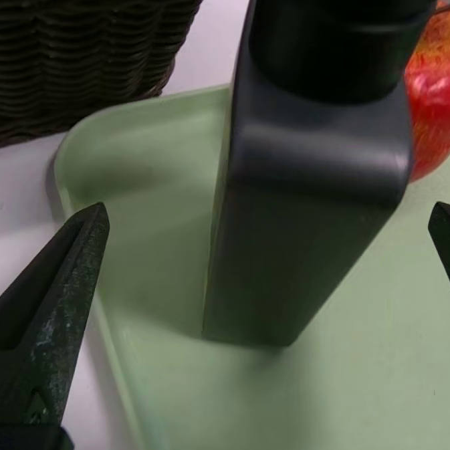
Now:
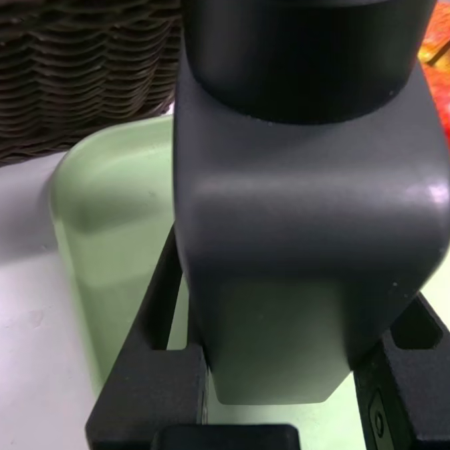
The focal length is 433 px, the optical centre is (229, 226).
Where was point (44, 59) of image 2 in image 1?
[50, 41]
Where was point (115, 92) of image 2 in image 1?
[112, 74]
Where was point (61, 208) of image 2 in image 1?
[65, 179]
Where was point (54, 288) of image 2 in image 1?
hidden
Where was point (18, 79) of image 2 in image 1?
[26, 60]
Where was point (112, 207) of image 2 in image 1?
[111, 181]
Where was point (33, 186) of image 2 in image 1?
[38, 163]
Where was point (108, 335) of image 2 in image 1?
[111, 293]
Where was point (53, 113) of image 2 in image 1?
[56, 93]
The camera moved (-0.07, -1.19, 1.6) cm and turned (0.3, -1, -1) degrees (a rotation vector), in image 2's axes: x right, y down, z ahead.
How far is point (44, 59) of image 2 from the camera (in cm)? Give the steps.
Same point in image 1: (50, 41)
Lens distortion: small
Without the rotation = (50, 41) rotated by (-0.3, 1, 1) degrees = (62, 42)
Disparity in x = 62 - 44 = 18 px
Pixels from centre = 62 - 229 = -167 px
Depth = (focal length * move right - pixels from centre * move ahead) / disparity = (433 * (-0.07) - (-167) * 1.6) / 18 = (-30.31 - (-267.2)) / 18 = 236.89 / 18 = 13.2 cm
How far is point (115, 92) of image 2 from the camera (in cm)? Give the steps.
Same point in image 1: (112, 74)
Lens distortion: small
Without the rotation = (112, 74) rotated by (-0.3, 1, 1) degrees = (123, 75)
Disparity in y = 75 - 92 = -17 px
Pixels from centre = 75 - 226 = -151 px
Depth = (focal length * move down - pixels from centre * move ahead) / disparity = (433 * (-1.19) - (-151) * 1.6) / (-17) = (-515.27 - (-241.6)) / (-17) = -273.67 / (-17) = 16.1 cm
